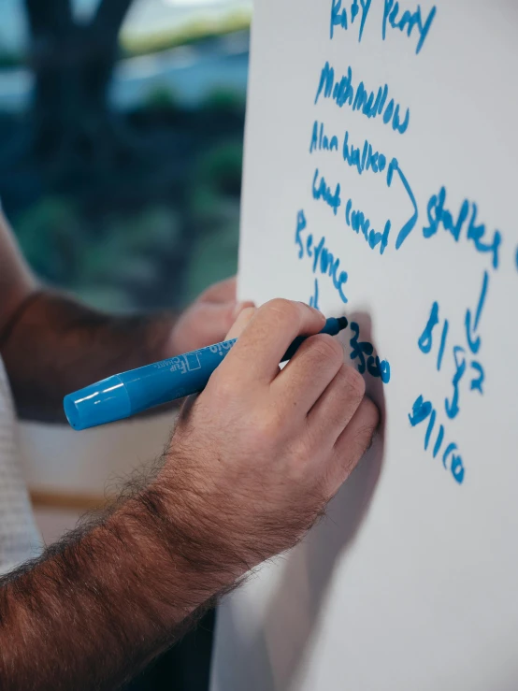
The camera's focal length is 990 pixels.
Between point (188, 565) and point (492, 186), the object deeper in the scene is point (188, 565).
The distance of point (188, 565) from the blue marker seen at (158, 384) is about 8.4 cm.
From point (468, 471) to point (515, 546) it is 3.3 cm.
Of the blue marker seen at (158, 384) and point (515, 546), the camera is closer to point (515, 546).
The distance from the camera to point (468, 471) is 37.5 cm.
